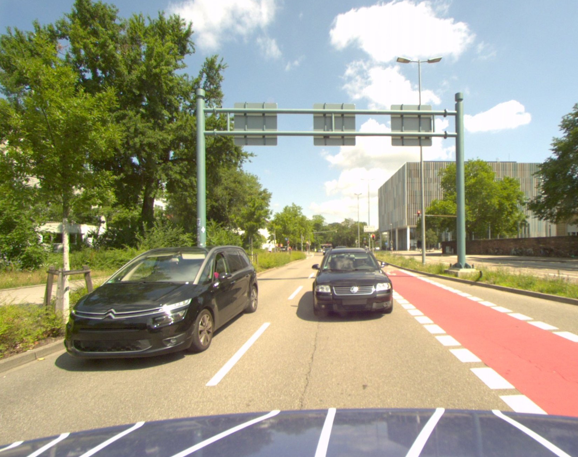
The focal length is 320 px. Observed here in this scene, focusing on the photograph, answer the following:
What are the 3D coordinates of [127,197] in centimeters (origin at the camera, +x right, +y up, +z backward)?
(-1068, 198, -2369)

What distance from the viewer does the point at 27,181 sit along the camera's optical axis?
271 inches

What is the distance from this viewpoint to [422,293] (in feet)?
31.6

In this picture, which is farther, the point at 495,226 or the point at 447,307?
the point at 495,226

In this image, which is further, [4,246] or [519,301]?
[4,246]

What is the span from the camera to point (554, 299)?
703 centimetres

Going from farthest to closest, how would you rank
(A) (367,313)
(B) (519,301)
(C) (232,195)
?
(C) (232,195) → (B) (519,301) → (A) (367,313)

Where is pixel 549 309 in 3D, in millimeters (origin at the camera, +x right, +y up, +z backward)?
(6018, -1859, -6510)

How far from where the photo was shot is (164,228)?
2575 centimetres

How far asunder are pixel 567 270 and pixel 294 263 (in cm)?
2173

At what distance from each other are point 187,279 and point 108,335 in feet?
10.7

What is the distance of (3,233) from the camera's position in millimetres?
15002

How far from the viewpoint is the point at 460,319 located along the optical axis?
6232 millimetres

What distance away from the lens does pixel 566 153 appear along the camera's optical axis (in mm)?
26649

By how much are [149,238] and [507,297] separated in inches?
797

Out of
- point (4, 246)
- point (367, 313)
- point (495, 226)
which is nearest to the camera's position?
point (367, 313)

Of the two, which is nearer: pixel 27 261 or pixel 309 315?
pixel 309 315

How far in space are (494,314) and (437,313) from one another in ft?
4.00

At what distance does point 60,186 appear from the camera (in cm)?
702

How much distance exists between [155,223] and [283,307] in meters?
17.2

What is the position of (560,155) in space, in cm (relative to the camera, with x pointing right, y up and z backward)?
(2571, 693, -2735)

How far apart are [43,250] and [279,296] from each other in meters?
11.6

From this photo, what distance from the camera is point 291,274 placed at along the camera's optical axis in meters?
19.3
